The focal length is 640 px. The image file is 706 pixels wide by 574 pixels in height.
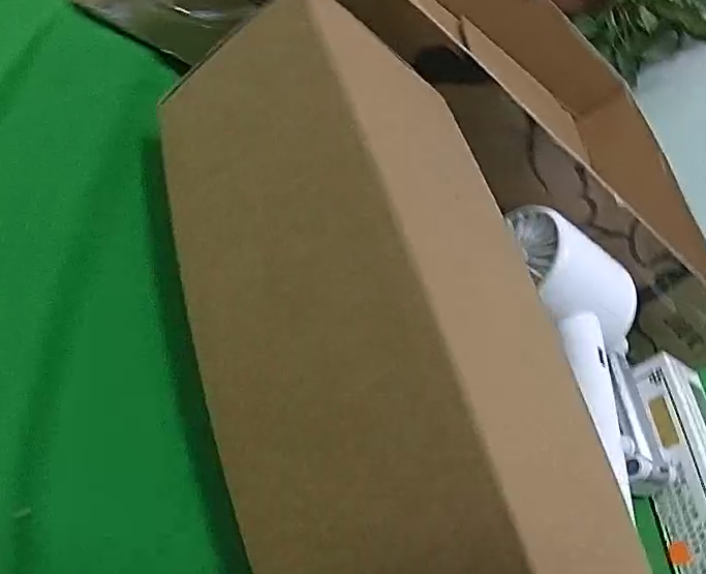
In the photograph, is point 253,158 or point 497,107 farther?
point 497,107

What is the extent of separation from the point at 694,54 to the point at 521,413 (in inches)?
48.27

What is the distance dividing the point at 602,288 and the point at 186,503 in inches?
7.71

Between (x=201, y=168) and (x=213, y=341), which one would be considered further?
(x=201, y=168)

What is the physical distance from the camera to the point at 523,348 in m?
0.137

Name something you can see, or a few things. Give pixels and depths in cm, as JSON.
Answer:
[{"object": "long flat brown cardboard box", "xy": [392, 412], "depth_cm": 11.2}]

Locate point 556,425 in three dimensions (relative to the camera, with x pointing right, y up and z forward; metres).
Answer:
(0.043, -0.029, 0.127)

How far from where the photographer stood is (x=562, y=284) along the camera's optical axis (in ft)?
0.815

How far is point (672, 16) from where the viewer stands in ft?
3.366

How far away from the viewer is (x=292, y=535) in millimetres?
117

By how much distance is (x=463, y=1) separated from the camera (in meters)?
0.541

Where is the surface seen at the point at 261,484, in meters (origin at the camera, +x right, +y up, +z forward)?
(-0.020, -0.040, 0.125)

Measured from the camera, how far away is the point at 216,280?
148 mm

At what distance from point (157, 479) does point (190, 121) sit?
3.85 inches

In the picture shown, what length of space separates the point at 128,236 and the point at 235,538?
3.45 inches

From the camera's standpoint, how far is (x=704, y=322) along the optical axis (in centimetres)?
35.3

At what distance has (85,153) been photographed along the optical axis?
178mm

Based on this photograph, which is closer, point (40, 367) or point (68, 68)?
point (40, 367)
